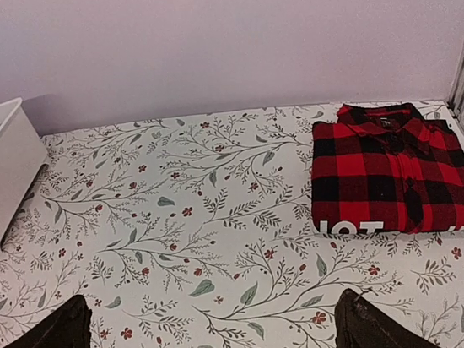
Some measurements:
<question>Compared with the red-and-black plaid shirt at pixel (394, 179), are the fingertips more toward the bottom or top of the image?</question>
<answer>bottom</answer>
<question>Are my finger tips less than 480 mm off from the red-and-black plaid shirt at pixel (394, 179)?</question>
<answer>yes</answer>
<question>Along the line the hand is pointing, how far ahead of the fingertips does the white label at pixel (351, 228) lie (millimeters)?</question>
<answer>approx. 193 mm</answer>
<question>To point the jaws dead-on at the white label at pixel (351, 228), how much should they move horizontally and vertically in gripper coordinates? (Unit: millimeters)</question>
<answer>right 175 mm, down 120 mm</answer>
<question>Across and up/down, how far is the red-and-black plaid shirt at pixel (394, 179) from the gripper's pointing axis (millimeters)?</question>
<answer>right 240 mm, down 66 mm</answer>
